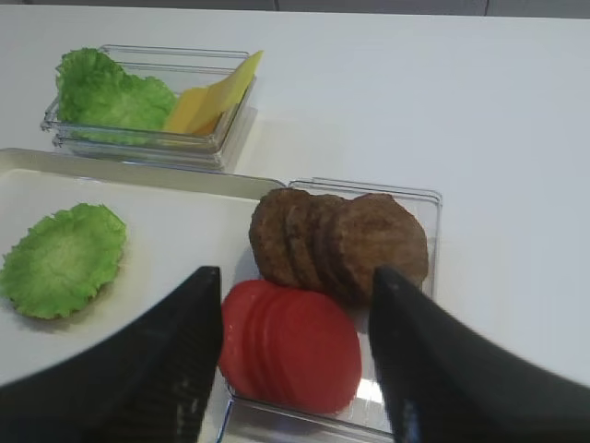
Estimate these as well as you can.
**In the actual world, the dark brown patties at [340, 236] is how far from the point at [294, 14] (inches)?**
The segment joining the dark brown patties at [340, 236] and the point at [294, 14] has a length of 17.2 in.

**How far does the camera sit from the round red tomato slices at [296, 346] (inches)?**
The round red tomato slices at [296, 346] sits 12.1 in from the camera.

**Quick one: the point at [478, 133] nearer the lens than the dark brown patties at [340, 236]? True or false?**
False

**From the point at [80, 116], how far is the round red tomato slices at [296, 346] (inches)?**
The point at [80, 116] and the round red tomato slices at [296, 346] are 13.8 in apart.

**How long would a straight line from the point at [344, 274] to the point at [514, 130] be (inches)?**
Taking depth into account, the point at [344, 274] and the point at [514, 130] are 10.6 in apart.

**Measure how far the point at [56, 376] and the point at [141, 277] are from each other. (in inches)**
A straight line from the point at [56, 376] to the point at [141, 277] would be 14.5 in long.

